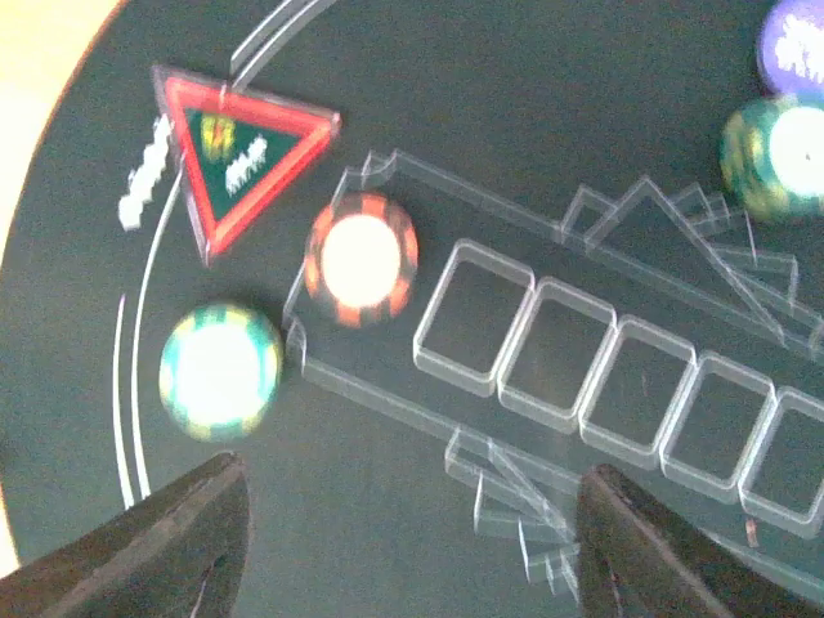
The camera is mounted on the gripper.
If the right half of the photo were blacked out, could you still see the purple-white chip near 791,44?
no
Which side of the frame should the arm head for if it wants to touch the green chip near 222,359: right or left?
left
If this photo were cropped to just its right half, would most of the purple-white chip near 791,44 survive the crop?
yes
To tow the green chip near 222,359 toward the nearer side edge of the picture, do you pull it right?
no
